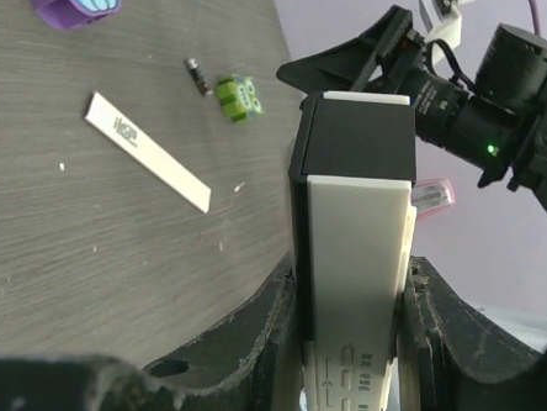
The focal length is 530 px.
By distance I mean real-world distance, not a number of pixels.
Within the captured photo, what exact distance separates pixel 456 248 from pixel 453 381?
0.821 m

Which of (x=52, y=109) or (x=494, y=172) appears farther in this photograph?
(x=494, y=172)

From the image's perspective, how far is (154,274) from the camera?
1.507 ft

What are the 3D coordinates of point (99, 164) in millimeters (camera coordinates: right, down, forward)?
(-131, -32, 439)

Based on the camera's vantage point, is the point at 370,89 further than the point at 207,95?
No

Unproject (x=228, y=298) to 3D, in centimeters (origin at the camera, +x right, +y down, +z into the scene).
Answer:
(-4.1, 9.0, 53.8)

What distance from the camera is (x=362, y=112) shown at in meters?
0.109

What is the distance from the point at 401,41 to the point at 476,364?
1.375 feet

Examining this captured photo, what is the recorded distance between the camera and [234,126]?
64.5cm

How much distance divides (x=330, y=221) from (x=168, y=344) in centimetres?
37.5

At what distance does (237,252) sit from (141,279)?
5.79 inches

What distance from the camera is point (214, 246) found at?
543mm

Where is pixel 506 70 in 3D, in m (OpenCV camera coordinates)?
(0.186, -0.108, 0.400)

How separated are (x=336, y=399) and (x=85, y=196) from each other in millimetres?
320

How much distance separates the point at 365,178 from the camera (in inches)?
3.79

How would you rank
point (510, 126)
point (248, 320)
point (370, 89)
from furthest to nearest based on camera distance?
point (370, 89) → point (510, 126) → point (248, 320)

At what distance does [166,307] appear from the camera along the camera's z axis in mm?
460

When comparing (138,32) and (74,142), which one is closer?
(74,142)

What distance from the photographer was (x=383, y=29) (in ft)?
1.445

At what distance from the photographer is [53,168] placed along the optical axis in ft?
1.313

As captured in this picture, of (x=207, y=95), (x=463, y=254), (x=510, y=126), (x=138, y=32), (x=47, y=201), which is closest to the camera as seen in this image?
(x=47, y=201)

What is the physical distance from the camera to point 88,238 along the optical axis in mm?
410

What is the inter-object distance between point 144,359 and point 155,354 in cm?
1.3
